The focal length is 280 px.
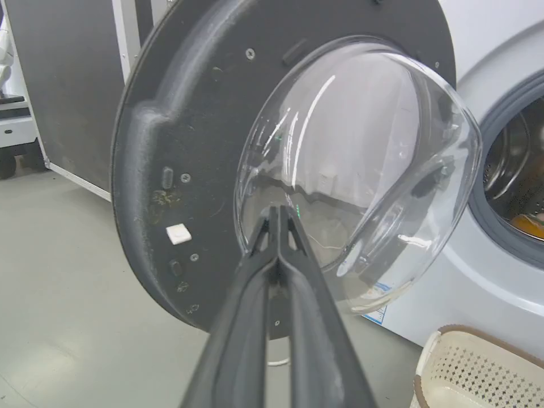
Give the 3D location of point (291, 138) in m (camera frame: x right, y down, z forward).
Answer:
(0.016, -0.055, 0.232)

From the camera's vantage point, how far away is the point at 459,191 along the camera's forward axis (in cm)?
29.1

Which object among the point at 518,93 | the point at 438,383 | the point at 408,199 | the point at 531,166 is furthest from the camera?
the point at 531,166

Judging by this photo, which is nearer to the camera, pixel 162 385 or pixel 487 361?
pixel 487 361

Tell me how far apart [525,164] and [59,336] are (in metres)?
1.281

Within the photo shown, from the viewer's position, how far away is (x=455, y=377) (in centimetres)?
56.9

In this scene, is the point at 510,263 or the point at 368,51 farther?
the point at 510,263

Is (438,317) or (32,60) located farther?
(32,60)

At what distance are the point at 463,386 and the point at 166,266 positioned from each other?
68.2 cm

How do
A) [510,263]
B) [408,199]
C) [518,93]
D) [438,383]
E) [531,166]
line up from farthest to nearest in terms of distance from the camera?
[531,166] → [438,383] → [510,263] → [518,93] → [408,199]

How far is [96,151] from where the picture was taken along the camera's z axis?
97.2 cm

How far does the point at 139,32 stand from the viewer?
0.670 m

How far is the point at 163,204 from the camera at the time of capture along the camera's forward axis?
21.2 centimetres

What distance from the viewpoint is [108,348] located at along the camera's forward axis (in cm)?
66.9

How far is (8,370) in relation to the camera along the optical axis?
1.983 ft

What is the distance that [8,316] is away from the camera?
0.737m

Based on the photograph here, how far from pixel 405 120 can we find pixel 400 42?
0.085 meters

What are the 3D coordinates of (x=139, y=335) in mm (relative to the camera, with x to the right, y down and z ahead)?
(-331, 328, 705)

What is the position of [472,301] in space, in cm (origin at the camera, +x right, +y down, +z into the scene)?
(39.3, 19.2, 52.4)

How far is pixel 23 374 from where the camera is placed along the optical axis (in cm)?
60.0

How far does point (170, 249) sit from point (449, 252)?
1.726 ft

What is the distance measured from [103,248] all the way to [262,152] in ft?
3.345

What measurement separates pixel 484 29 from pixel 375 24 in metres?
0.268
